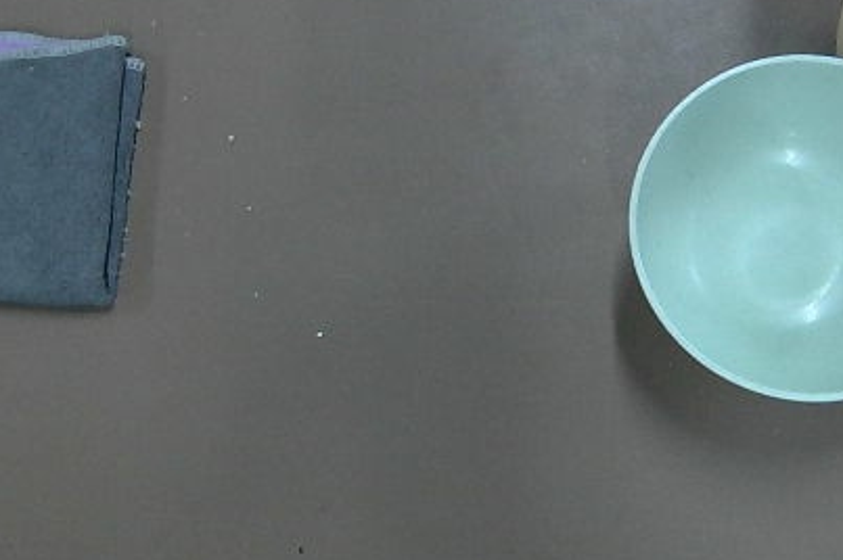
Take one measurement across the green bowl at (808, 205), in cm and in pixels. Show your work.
Physical size ≈ 13.3 cm
Opposite edges: (809, 57), (809, 400)
Size in pixels = 400 − 57 = 343 px
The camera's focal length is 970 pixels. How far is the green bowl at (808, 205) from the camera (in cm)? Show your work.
Depth = focal length × physical size ÷ size in pixels = 970 × 13.3 ÷ 343 = 37.6 cm
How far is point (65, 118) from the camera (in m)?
0.445
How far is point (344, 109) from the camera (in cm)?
44.8
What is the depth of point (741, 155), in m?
0.408
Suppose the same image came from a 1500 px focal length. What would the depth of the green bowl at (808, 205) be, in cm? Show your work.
Depth = focal length × physical size ÷ size in pixels = 1500 × 13.3 ÷ 343 = 58.2 cm
